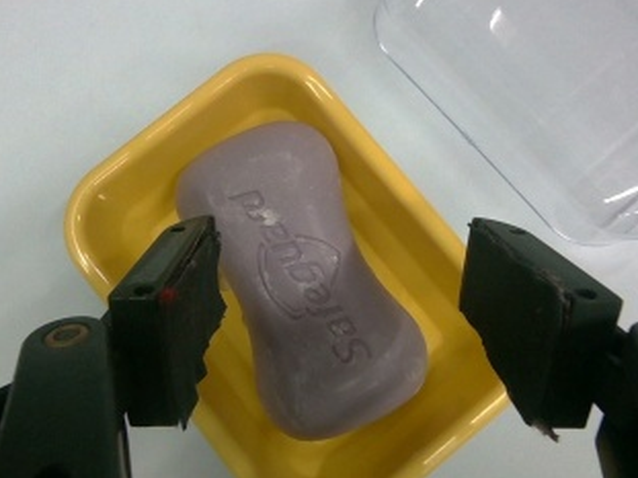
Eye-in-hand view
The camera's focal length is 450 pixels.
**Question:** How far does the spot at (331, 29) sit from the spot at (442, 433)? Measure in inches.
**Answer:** About 5.8 in, straight-line.

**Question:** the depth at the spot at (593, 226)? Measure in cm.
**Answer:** Its depth is about 16.7 cm.

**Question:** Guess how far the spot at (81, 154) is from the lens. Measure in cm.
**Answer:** About 16.6 cm.

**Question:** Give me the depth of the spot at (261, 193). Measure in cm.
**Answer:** 11.8 cm, roughly.

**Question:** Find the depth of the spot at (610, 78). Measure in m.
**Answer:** I'd estimate 0.173 m.

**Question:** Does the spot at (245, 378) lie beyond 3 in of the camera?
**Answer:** Yep.

